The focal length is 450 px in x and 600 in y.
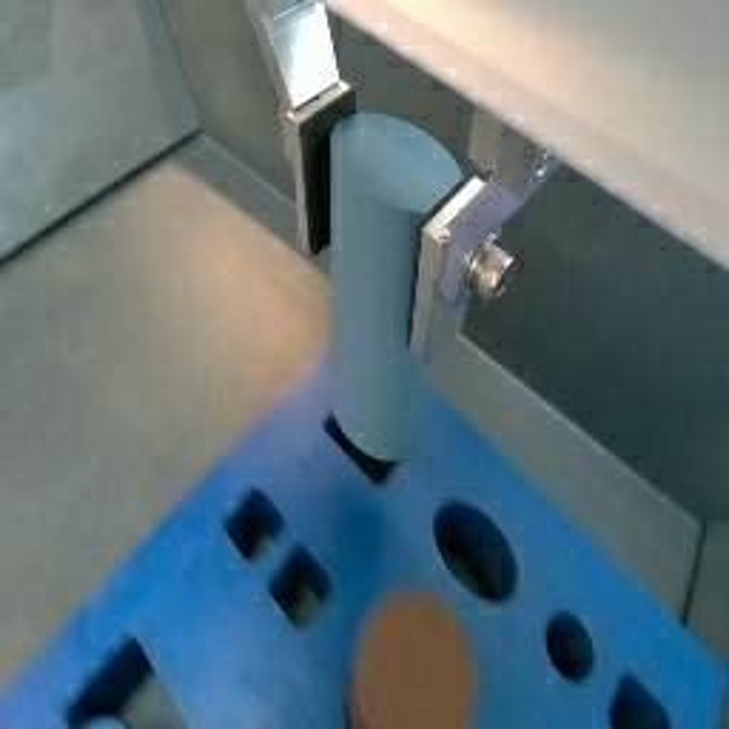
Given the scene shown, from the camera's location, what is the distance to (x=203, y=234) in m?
0.382

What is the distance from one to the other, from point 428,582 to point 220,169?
347mm

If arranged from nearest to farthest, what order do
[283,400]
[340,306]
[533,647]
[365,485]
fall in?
[340,306] → [533,647] → [365,485] → [283,400]

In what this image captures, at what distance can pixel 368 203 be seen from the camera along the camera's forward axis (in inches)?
4.90

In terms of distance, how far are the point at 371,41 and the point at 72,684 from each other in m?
0.328

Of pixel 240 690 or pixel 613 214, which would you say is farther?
pixel 613 214

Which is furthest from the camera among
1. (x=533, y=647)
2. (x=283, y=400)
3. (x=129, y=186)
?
(x=129, y=186)

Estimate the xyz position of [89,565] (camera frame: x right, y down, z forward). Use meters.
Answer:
(-0.153, 0.086, 0.252)

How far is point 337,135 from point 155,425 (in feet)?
0.726

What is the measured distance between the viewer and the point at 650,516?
0.288 m

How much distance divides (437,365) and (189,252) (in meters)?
0.216

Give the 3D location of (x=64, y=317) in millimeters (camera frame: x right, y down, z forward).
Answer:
(-220, -27, 331)

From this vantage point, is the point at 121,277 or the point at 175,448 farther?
the point at 121,277

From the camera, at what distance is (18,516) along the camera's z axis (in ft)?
0.858

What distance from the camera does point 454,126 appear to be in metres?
0.299

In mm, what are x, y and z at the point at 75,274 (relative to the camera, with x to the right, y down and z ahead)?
(-224, -54, 351)

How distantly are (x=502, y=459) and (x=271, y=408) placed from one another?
0.130 metres

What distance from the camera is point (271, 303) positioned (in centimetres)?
35.2

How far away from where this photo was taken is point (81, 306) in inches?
13.30

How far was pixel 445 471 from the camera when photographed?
0.785 feet

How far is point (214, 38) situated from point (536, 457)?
0.380m

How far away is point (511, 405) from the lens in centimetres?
32.1
